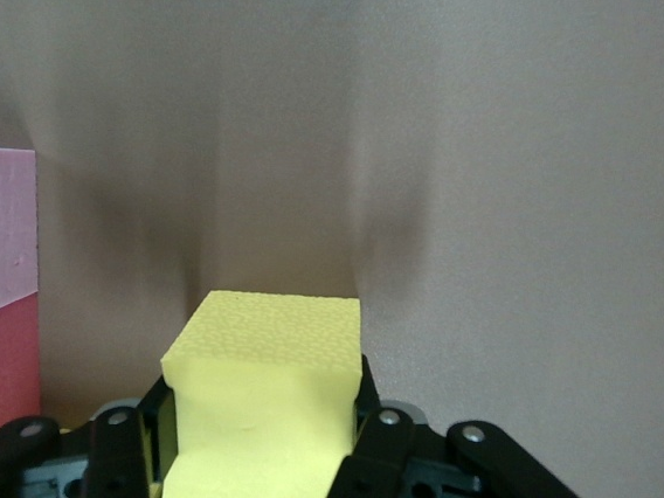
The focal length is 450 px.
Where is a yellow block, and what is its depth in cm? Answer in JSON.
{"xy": [262, 368], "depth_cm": 12.7}
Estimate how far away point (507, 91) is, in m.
0.165
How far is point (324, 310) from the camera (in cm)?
15.9
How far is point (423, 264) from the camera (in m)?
0.176
